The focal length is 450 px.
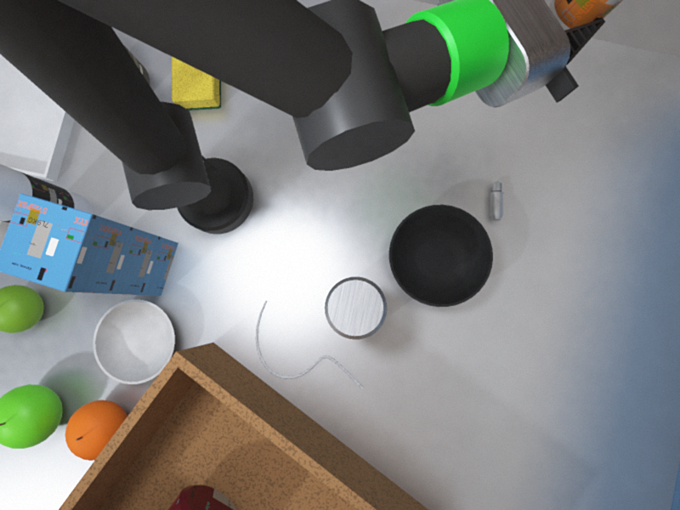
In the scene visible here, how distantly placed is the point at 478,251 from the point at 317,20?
1.282 ft

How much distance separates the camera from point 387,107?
0.267 metres

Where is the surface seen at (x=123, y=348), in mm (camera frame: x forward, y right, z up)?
(598, -287, -124)

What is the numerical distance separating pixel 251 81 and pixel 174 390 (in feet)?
1.343

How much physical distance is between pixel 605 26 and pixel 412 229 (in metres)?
1.273

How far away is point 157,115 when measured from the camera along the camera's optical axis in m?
0.342

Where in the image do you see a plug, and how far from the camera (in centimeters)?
[496,201], 58.2 centimeters

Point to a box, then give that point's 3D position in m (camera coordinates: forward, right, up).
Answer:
(82, 251), at (0.420, -0.239, 0.004)

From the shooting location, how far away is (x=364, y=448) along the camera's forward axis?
1.878ft

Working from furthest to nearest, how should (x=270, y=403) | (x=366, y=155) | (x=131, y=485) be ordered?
1. (x=131, y=485)
2. (x=270, y=403)
3. (x=366, y=155)

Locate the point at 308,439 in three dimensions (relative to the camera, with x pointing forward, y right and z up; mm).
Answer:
(503, -35, -206)

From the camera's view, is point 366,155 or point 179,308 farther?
point 179,308

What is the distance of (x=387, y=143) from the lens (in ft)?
0.995

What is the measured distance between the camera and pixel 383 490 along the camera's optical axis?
1.696 ft

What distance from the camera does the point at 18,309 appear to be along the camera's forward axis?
563 millimetres

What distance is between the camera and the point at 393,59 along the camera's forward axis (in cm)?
28.4

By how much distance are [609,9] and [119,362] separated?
650 mm

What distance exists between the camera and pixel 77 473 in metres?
0.587

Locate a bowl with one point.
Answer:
[440,255]
